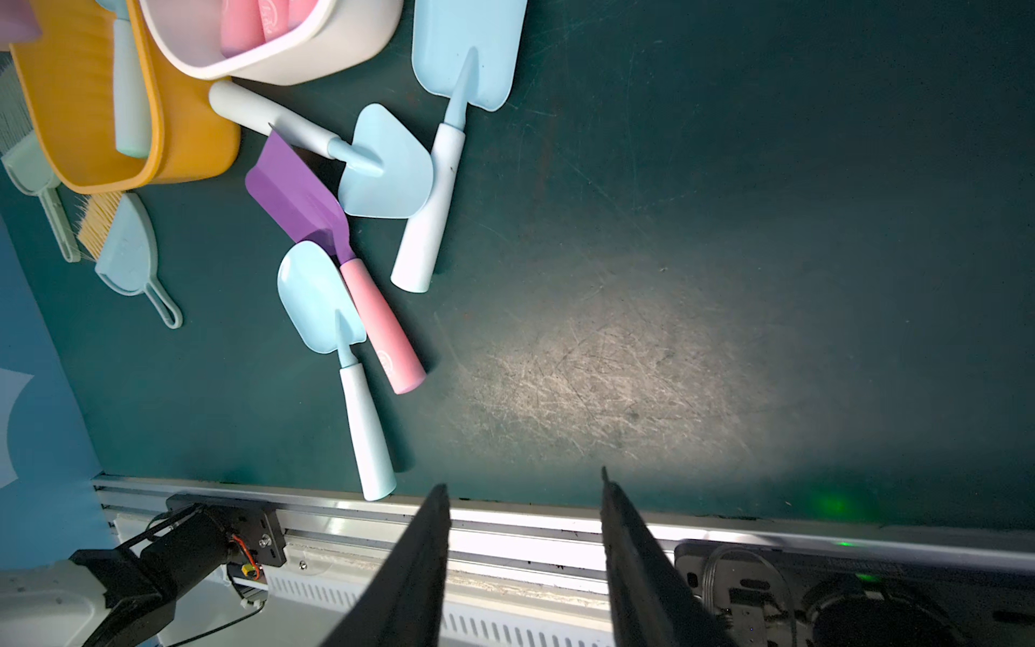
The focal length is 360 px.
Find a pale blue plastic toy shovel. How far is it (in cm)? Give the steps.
Position in the image: (314, 295)
Edges: (294, 246), (395, 485)
Apparent span = √((395 - 294)² + (485 - 246)²) = 259 px
Actual span ≈ 20.1 cm
Depth = focal length × actual span / apparent span = 360 × 20.1 / 259 = 27.9 cm
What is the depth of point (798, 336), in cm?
19.4
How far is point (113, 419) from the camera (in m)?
0.489
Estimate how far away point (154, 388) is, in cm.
43.5
